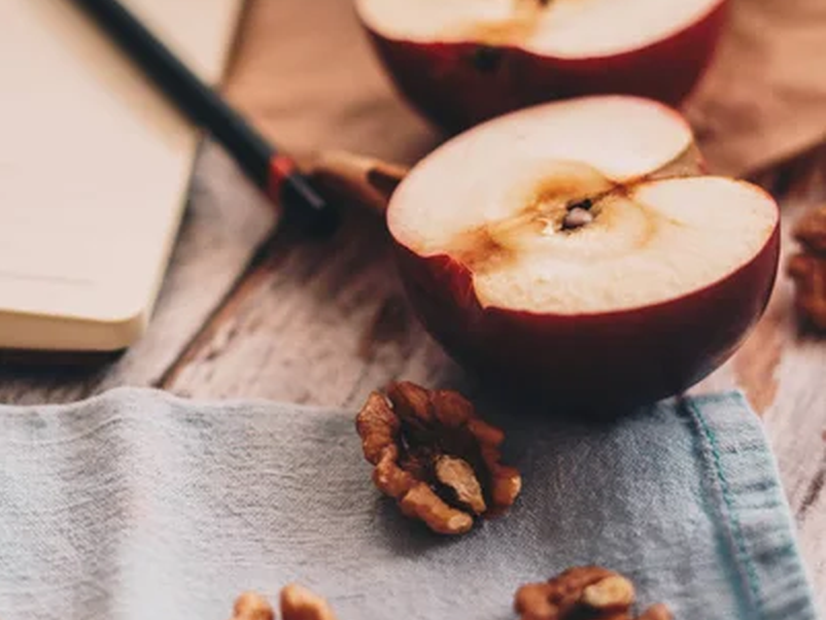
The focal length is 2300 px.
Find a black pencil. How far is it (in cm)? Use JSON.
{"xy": [151, 54], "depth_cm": 51.2}
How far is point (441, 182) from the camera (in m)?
0.43
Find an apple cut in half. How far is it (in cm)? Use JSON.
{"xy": [586, 254], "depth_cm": 40.6}
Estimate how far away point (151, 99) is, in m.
0.51
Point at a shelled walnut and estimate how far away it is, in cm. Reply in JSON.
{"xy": [435, 456], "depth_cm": 41.0}
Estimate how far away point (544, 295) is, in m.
0.40
